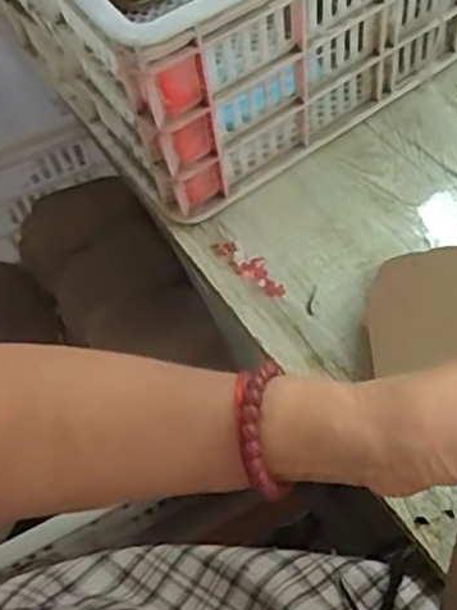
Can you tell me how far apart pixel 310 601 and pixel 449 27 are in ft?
1.571

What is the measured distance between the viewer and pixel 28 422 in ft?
1.063

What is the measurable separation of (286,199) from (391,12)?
16.9 centimetres

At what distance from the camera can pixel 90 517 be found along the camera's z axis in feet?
2.038

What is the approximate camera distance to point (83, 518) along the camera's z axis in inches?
24.23

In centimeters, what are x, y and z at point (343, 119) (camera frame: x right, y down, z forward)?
(9.9, -15.9, 60.0)

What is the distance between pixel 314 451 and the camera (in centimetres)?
31.1

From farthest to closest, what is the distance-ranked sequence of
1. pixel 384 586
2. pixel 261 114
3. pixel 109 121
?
pixel 109 121
pixel 261 114
pixel 384 586

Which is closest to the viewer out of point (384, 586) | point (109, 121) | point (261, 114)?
point (384, 586)

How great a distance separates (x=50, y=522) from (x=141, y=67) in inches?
14.81

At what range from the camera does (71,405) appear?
0.322 m

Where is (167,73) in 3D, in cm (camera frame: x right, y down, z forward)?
(-3.7, -14.1, 43.7)

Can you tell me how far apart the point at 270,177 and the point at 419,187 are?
12.2 centimetres

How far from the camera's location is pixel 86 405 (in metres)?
0.322

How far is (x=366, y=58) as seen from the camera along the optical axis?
557 millimetres

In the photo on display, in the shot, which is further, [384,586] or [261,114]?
[261,114]

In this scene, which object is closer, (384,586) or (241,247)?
(384,586)

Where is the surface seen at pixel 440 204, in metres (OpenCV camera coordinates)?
(0.168, -0.080, 0.551)

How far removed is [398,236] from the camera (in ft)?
1.784

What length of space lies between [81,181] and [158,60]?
0.535 m

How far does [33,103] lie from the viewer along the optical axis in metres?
1.614

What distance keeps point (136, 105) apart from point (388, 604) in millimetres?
347
